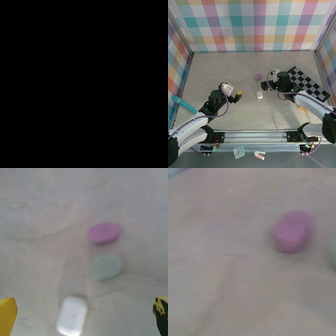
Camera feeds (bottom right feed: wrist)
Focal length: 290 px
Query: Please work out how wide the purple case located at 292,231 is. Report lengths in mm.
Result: 60 millimetres
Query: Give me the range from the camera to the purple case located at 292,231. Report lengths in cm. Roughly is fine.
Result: 34 centimetres
